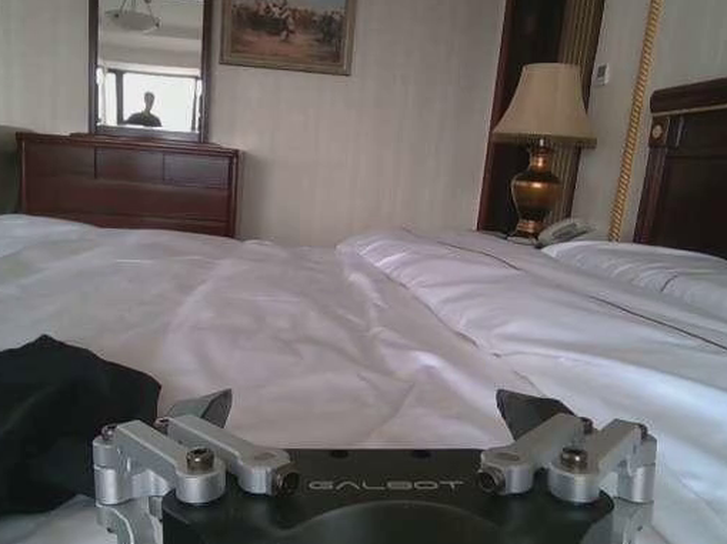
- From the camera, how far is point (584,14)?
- 253 centimeters
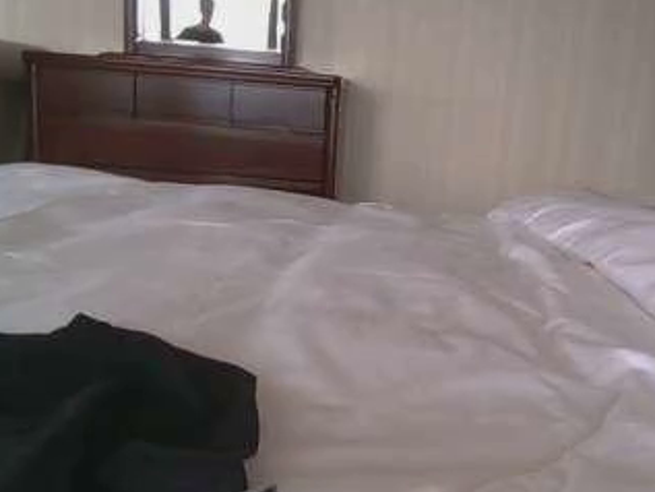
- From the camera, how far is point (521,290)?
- 91 centimeters
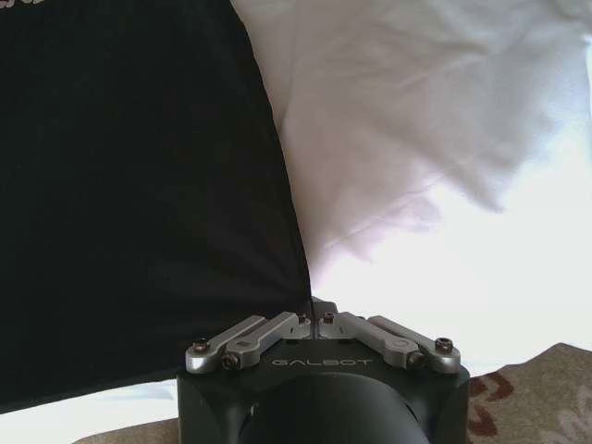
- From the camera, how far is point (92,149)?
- 29 centimeters
